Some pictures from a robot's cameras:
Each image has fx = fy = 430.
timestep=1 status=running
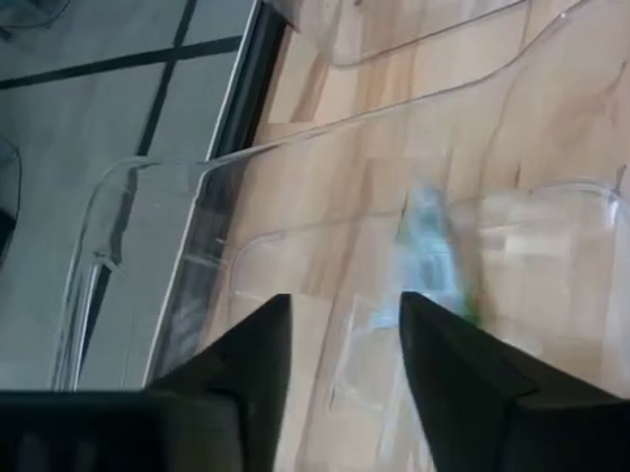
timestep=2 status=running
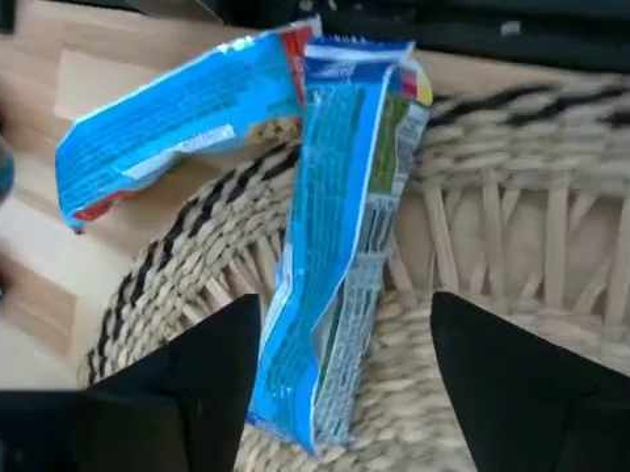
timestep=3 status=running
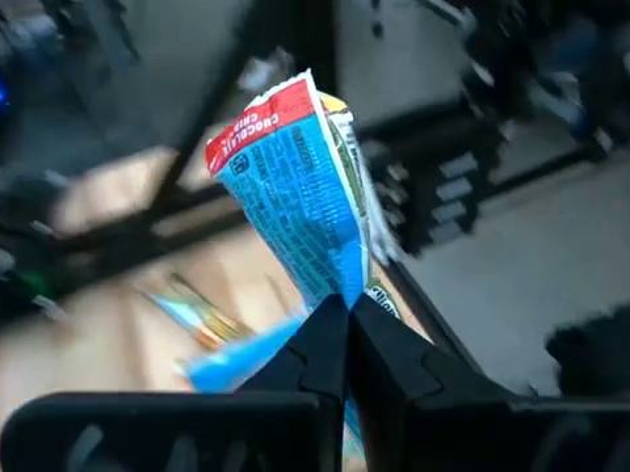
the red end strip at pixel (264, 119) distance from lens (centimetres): 10.0
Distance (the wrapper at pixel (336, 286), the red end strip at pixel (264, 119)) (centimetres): 4.4
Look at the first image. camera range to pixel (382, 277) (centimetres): 24.3
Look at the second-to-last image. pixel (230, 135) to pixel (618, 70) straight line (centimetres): 11.7
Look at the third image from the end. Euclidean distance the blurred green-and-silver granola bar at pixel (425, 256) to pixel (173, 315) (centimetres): 19.0
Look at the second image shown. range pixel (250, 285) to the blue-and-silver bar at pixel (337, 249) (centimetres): 5.8
